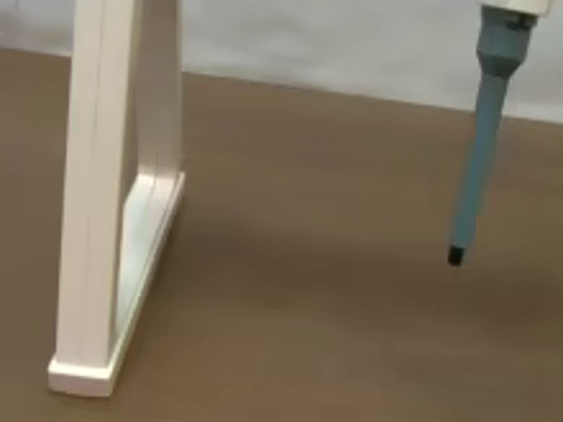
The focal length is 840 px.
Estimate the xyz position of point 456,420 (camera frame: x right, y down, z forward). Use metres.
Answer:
(0.074, 0.088, 0.351)

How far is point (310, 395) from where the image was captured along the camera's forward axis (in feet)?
1.17

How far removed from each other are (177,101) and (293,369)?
0.500 ft

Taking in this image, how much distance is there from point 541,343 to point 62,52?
0.41 m

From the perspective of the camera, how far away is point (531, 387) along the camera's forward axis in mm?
373

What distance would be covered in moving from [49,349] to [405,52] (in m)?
0.35

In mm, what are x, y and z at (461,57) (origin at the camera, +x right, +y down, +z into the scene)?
(132, -112, 603)

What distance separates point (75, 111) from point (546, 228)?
0.30 metres

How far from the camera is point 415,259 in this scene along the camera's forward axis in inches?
17.76

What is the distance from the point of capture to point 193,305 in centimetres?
39.8

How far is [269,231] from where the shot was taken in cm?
46.1

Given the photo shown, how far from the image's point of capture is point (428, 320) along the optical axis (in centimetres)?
40.7

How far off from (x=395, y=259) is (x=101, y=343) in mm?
177

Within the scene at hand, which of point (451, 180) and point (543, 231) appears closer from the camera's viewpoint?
point (543, 231)

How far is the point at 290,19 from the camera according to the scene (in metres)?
0.60

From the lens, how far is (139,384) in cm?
35.0

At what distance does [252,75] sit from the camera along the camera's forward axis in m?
0.63

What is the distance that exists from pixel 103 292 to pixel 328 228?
0.17 metres

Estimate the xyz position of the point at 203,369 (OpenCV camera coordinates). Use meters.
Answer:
(-0.033, 0.068, 0.363)
